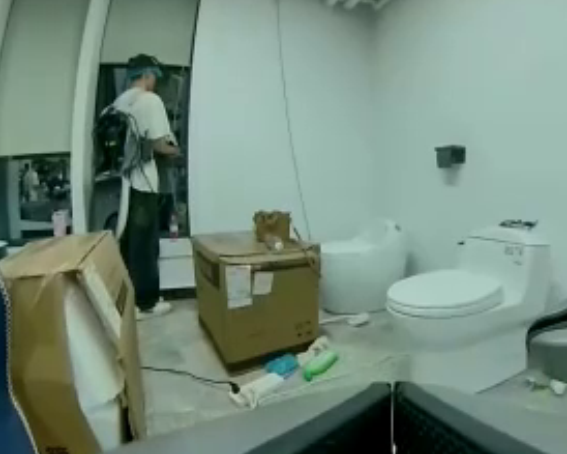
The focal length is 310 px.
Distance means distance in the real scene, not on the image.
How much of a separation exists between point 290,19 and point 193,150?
1420 mm

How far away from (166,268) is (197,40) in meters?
1.82

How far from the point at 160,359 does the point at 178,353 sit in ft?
0.35

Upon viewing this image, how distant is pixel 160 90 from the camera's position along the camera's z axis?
8.288 feet

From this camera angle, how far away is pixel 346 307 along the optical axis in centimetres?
206.6

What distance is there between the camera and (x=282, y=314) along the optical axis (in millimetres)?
1513

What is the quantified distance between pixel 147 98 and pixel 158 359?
61.88 inches

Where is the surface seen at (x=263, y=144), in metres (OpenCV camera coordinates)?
(-0.177, -0.679, 2.632)

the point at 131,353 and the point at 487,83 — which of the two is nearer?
the point at 131,353

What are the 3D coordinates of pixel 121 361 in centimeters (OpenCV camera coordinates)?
(-41.5, 32.1, 75.7)

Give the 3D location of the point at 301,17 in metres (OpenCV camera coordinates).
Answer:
(0.055, -1.879, 2.592)

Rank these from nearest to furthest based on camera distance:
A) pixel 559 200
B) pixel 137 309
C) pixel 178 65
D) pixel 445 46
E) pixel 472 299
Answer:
pixel 472 299, pixel 559 200, pixel 445 46, pixel 137 309, pixel 178 65

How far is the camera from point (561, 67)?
100.1cm

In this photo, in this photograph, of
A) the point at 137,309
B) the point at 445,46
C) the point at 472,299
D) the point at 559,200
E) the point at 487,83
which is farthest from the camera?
the point at 137,309

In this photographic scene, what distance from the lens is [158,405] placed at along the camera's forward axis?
1.24 meters

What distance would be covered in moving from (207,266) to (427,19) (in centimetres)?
224.5

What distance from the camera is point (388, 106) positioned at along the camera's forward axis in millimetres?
2499

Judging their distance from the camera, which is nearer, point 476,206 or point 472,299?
point 472,299

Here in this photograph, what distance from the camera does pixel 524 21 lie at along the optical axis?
1.16 meters

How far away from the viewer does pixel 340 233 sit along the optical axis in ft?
9.26

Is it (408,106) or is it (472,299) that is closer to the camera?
(472,299)

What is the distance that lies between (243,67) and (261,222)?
1515 mm

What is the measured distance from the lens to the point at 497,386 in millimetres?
1052
